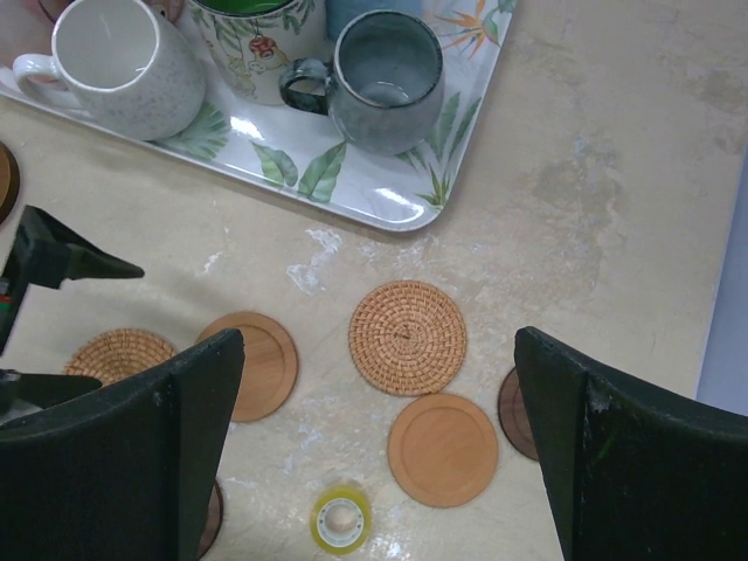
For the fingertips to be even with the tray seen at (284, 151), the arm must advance 27.0cm.
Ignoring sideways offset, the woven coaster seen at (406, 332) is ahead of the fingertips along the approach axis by 13.2cm.
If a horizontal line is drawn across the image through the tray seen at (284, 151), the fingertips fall below it.
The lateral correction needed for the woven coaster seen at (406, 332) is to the right.
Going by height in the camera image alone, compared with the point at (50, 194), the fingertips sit lower.
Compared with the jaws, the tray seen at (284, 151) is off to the left.
